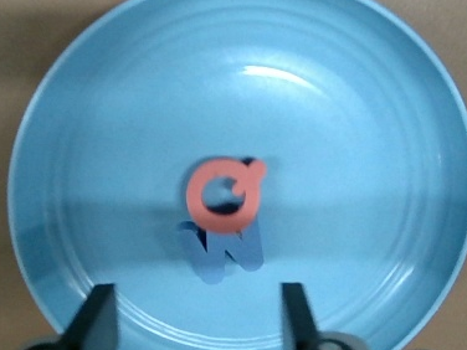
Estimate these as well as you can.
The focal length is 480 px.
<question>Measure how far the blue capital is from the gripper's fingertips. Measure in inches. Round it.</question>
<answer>2 in</answer>
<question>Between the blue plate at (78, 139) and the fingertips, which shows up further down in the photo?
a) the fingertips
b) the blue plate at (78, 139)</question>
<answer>a)</answer>
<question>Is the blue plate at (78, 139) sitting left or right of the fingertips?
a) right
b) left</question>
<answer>b)</answer>
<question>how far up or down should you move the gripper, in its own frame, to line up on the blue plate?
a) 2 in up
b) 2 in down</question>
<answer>a)</answer>
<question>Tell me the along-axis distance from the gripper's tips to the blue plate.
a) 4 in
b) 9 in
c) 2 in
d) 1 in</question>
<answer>c)</answer>
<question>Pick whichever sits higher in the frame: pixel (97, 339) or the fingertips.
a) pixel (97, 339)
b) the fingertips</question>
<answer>b)</answer>
